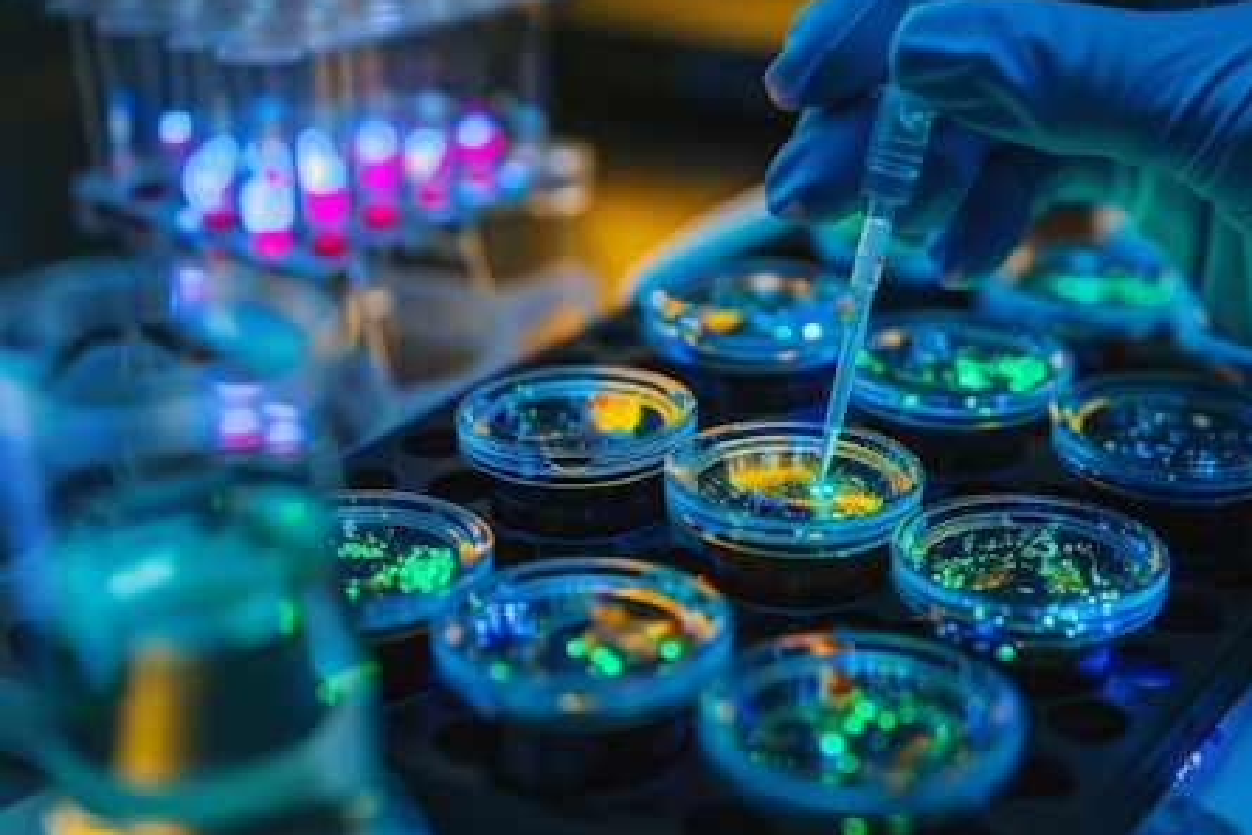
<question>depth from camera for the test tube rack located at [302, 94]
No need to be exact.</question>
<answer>Roughly 58 cm</answer>
